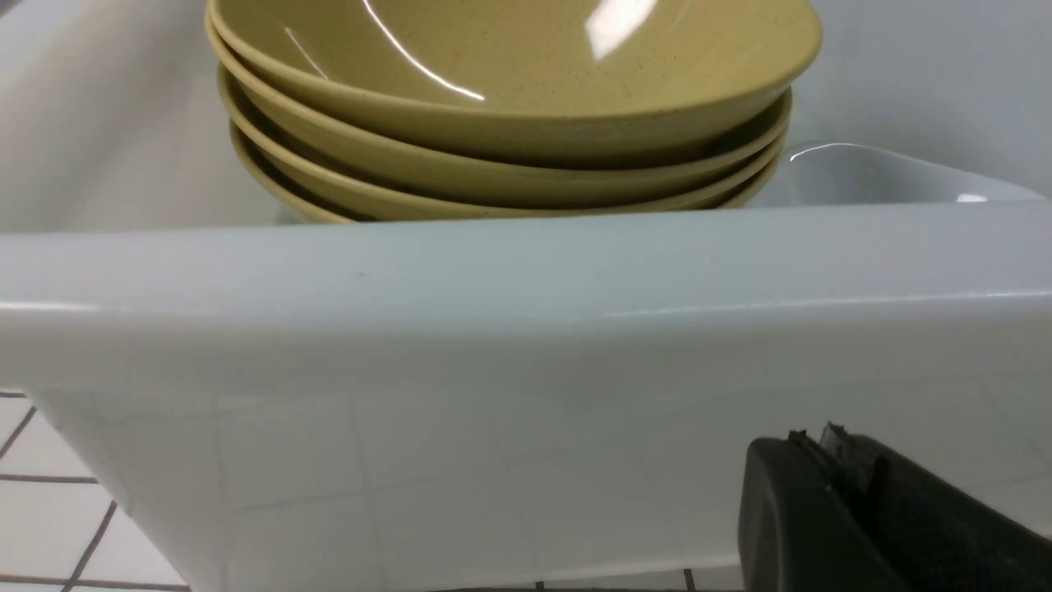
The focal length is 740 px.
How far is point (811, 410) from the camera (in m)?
0.155
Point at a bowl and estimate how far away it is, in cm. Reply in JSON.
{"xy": [546, 83], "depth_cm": 36.6}
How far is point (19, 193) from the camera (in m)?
0.168
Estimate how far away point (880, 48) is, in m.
0.435
